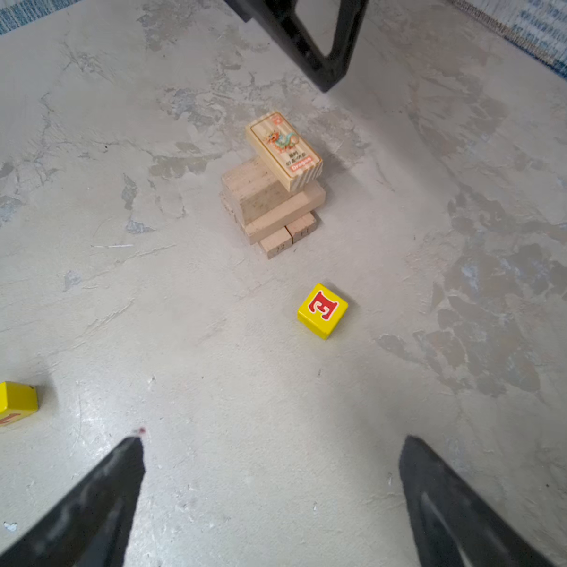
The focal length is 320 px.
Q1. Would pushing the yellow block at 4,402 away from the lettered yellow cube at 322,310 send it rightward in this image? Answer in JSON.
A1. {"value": "no"}

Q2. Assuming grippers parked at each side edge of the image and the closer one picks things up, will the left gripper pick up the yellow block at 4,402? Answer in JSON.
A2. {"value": "yes"}

